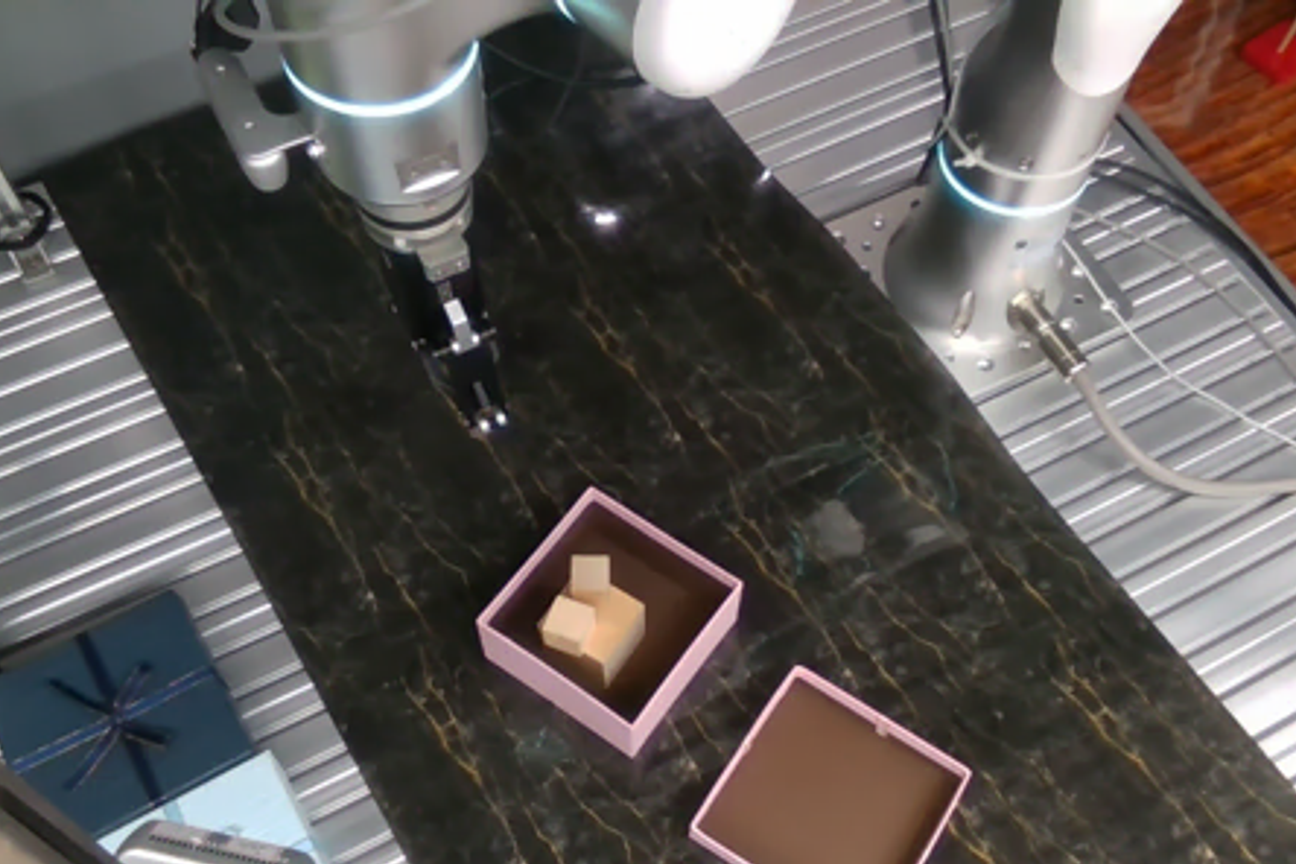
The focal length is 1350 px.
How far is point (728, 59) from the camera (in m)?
0.651
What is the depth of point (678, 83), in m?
0.647
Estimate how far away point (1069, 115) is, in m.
0.987
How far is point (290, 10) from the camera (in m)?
0.634
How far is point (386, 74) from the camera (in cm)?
66.0
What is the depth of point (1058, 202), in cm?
108.2
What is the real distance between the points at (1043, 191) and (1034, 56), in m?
0.132
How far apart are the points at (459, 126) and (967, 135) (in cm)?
48.5
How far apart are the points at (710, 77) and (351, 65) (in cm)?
17.4
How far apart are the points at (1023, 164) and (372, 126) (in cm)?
54.8
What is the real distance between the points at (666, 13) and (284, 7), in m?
0.182
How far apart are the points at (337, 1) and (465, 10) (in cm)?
7.6
